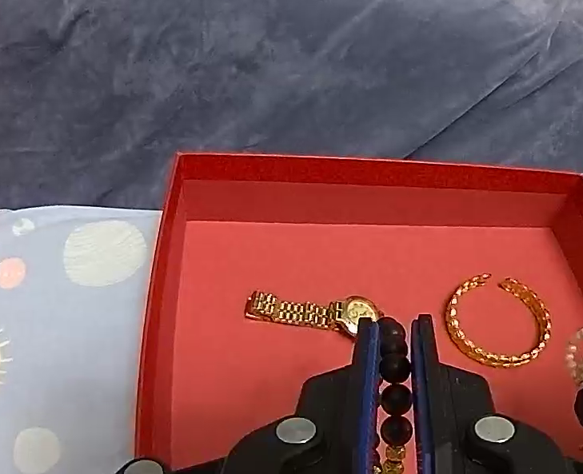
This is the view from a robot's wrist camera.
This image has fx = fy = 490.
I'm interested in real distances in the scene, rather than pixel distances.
How much is the distance from point (x=217, y=95) to point (x=497, y=335)? Tell me briefly. Answer: ~0.513 metres
How much is the distance from point (x=261, y=272) to point (x=201, y=177)? Tell me briefly. Answer: ~0.058 metres
How much is the distance from point (x=138, y=43) to point (x=457, y=302)? Tell me briefly. Answer: ~0.537 metres
depth from camera for point (x=201, y=177)
Tell me briefly. Answer: Estimated at 0.258 metres.
Which is nearer to the camera, would you say: point (x=217, y=95) or point (x=261, y=272)? Tell me briefly. Answer: point (x=261, y=272)
